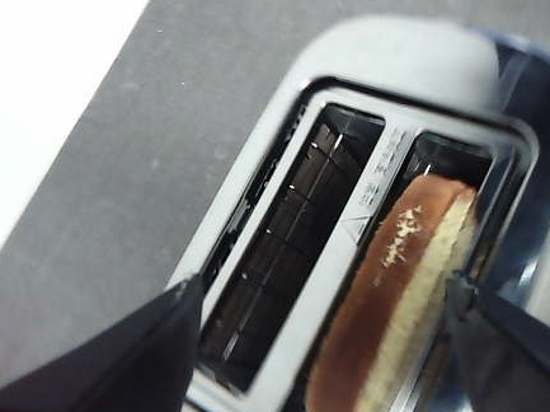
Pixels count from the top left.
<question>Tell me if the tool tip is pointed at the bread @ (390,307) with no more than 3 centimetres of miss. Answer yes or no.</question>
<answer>No</answer>
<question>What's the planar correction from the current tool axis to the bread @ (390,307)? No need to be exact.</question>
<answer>Right by 2 centimetres; down by 4 centimetres</answer>
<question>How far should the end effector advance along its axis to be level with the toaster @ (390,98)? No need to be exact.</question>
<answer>16 centimetres</answer>
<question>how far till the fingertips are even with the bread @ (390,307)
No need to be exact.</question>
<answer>5 centimetres</answer>
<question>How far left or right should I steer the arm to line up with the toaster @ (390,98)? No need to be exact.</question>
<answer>Right by 3 centimetres</answer>
